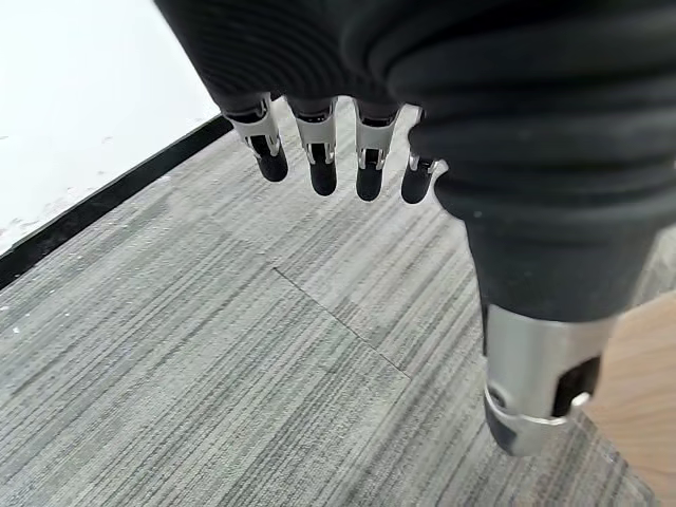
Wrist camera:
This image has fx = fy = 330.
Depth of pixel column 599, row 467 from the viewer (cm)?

44.7cm.

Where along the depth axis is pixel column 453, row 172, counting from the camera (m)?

0.062m.

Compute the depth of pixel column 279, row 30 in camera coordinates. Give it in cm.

6.6cm.

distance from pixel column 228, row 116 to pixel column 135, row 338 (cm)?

51.5cm.

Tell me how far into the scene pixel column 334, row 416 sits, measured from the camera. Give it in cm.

47.6cm.

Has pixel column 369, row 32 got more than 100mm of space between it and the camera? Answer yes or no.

No.

